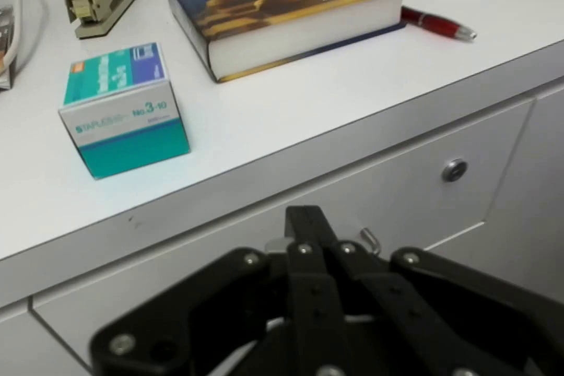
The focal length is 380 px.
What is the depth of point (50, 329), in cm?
28.4
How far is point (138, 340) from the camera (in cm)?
8.6
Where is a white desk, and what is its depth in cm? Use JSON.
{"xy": [260, 114], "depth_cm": 29.7}
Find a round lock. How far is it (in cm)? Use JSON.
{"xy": [455, 171], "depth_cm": 35.9}
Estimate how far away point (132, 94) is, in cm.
24.0
